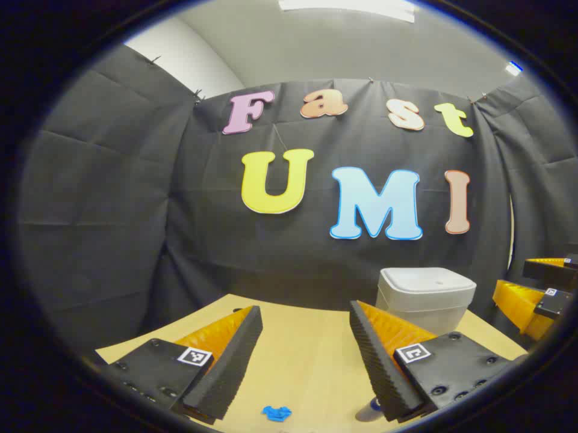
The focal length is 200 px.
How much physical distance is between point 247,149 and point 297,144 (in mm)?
269

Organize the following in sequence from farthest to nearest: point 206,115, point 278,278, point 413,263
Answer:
point 206,115 > point 278,278 > point 413,263

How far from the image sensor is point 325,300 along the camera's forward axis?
77.2cm

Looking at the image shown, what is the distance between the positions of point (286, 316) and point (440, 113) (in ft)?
4.65

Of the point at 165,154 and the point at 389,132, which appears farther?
the point at 165,154

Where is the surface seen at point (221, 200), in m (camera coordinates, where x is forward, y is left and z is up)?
(0.928, 0.339, 0.092)

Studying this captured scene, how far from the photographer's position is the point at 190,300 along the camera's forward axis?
910mm

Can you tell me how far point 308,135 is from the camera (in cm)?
87.7

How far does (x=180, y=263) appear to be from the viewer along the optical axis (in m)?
0.93

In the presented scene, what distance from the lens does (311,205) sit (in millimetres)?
826

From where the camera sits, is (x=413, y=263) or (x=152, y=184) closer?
(x=413, y=263)

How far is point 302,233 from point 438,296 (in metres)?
0.61

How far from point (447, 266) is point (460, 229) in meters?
0.19

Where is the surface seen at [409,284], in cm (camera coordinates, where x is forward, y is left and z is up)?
(33.5, -26.0, -16.7)

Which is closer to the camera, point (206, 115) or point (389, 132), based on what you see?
point (389, 132)

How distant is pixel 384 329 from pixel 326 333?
2.096 ft

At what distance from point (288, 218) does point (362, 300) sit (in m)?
0.54

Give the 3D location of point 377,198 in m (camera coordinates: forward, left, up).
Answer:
(0.744, -0.371, 0.090)

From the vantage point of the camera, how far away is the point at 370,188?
0.76 meters

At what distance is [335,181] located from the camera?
2.671 ft

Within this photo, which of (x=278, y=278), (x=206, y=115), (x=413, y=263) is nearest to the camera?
(x=413, y=263)

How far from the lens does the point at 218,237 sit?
911 millimetres

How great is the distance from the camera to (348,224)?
769mm
